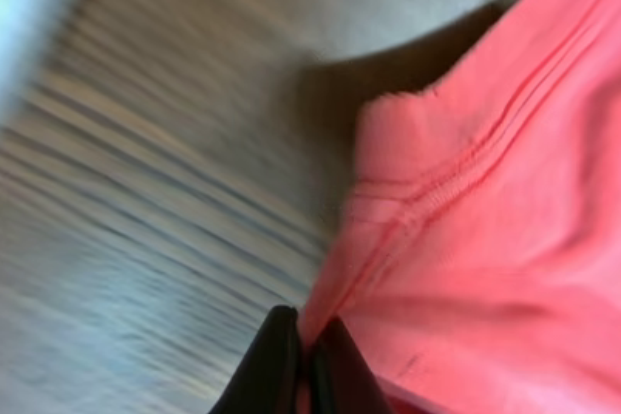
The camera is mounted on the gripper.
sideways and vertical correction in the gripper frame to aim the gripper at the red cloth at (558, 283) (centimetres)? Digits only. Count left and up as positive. -7.5, -2.6
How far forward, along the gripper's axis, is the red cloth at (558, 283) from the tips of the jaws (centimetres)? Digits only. 4.5
